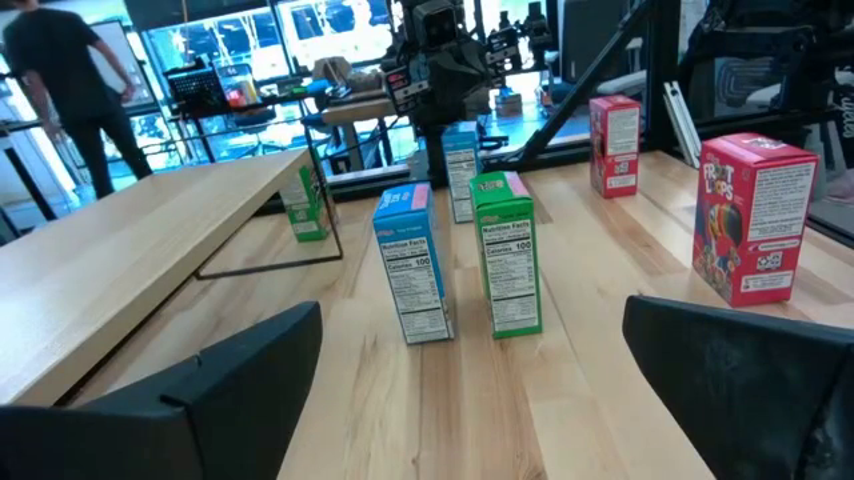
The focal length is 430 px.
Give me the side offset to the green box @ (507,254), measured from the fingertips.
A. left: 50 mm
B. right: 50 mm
B
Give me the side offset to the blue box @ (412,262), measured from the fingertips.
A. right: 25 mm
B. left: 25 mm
B
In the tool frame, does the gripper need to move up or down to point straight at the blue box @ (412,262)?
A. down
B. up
A
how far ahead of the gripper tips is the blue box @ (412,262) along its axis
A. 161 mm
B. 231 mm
B
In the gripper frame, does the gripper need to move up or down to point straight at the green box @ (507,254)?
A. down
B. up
A
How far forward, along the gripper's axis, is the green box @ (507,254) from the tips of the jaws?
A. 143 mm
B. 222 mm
B
